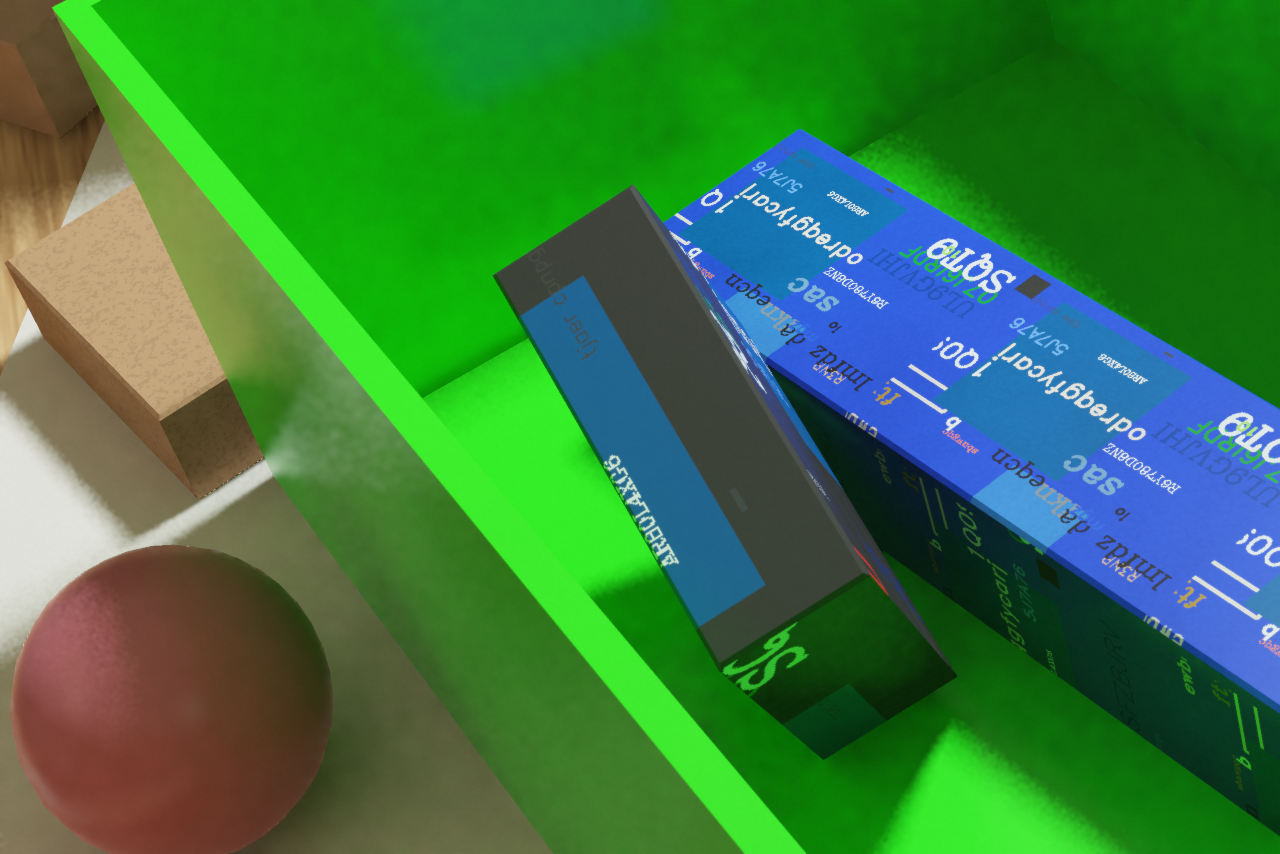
Query: Range to the ball at pixel (171,703) (meters)? Round it. Format: JSON
Result: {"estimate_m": 0.50}
Query: What's the camera's distance to the spot at (720,583) (meters)? Round it. Format: JSON
Result: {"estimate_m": 0.45}
Query: I need to know if the spot at (147,224) is closer than 2 m to the camera. Format: JSON
Result: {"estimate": true}
